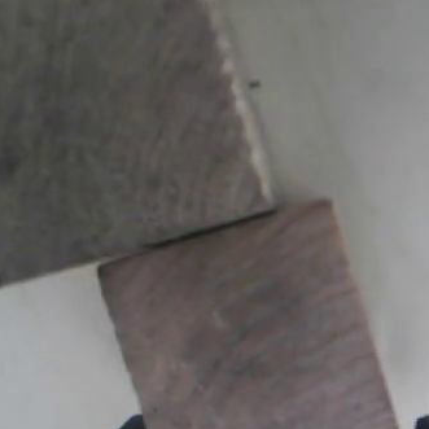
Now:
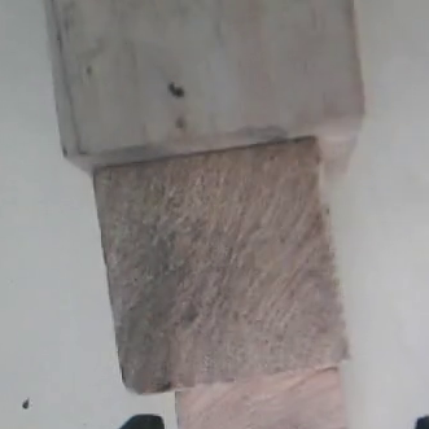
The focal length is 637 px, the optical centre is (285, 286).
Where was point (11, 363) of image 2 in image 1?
out of view
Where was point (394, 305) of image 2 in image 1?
[343, 146]
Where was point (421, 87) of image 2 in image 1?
out of view
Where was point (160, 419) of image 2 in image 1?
on the gripper
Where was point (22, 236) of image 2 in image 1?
out of view
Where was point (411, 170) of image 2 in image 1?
out of view
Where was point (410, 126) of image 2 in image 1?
out of view
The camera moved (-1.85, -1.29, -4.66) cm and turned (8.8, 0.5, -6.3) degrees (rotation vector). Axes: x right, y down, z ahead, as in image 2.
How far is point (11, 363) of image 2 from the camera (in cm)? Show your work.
Match in image 1: out of view, so can't triangulate
Depth ≈ 19.1 cm
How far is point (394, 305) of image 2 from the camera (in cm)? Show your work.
Match in image 1: (343, 146)
Lens distortion: small
Without the rotation = (343, 146) rotated by (-8.8, -0.5, 6.3) degrees = (346, 253)
Parallax in y = 253 − 305 = -52 px
Pixels from centre = 253 − 286 = -33 px
Depth = (focal length × move down − pixels from centre × move ahead) ÷ parallax = (637 × (-1.29) − (-33) × (-4.66)) ÷ (-52) = (-821.73 − 153.78) ÷ (-52) = -975.51 ÷ (-52) = 18.8 cm
